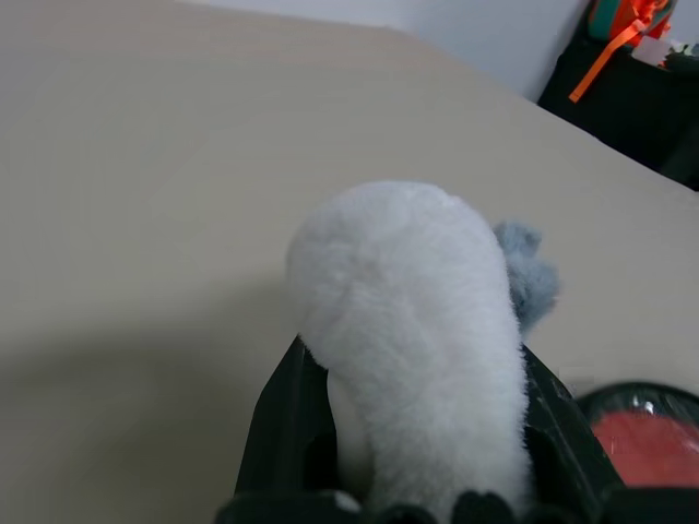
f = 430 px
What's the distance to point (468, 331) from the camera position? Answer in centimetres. The depth is 6.4 cm.
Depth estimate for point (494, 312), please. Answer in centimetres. Somewhere near 6.7 cm.
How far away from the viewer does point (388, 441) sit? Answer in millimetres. That's 60 mm.
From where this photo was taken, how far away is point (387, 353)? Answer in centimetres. Around 6.3 cm.
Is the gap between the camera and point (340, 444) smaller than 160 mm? Yes.
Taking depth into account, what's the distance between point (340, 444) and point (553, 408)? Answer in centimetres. ~3.3 cm
